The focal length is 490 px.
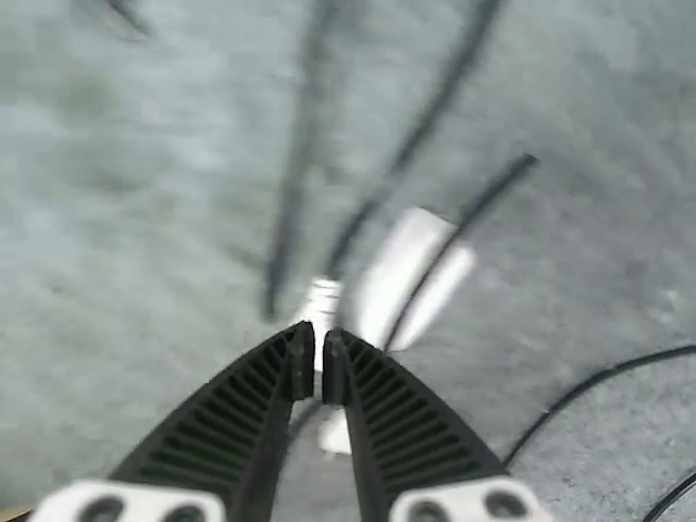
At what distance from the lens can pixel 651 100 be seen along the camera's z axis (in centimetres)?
18.1

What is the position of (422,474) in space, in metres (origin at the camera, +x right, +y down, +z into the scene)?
(0.011, 0.036, 0.083)

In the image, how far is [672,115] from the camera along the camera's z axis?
18.4 centimetres

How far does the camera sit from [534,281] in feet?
0.679

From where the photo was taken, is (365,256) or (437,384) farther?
(437,384)

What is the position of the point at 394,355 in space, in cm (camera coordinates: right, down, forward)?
(1.6, 4.2, 21.8)

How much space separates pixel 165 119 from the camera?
0.578ft

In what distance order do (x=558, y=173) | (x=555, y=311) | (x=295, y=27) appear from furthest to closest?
(x=555, y=311) → (x=558, y=173) → (x=295, y=27)

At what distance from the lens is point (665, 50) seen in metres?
0.175

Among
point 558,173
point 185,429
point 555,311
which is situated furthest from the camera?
point 555,311

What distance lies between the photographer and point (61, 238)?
191 millimetres

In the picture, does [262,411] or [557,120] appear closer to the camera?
[262,411]

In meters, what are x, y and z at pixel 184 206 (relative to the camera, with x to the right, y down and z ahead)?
(-0.067, -0.021, 0.188)

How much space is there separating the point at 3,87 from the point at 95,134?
3.3 cm

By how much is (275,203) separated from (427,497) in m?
0.136

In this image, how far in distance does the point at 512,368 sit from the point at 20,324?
21.2 centimetres

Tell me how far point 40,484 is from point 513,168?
0.262 metres

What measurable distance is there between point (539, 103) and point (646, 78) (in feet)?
0.128

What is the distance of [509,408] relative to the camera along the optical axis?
0.231m

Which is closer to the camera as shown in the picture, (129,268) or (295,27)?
(295,27)

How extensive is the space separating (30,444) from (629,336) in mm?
278

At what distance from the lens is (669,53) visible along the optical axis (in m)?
0.175

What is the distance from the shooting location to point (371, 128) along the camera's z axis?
0.592 ft
